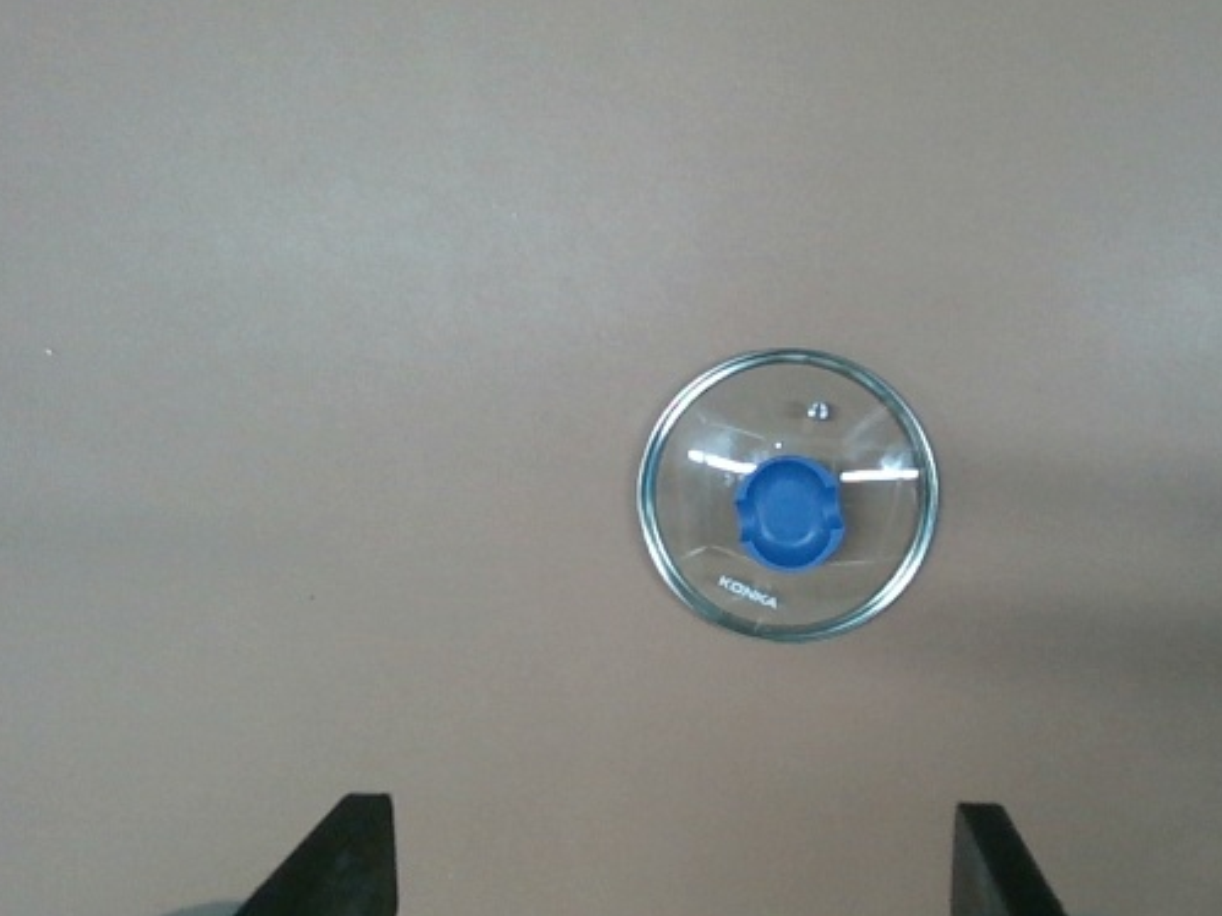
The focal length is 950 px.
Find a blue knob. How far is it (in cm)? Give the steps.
Location: (789, 505)
Edges: (779, 459), (799, 570)
Apparent size = √((799 − 779)² + (570 − 459)²) = 113 px
True size ≈ 6.0 cm
Depth = focal length × true size / apparent size = 950 × 6.0 / 113 = 50.4 cm
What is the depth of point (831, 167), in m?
0.532
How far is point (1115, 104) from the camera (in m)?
0.524
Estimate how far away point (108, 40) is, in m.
0.526
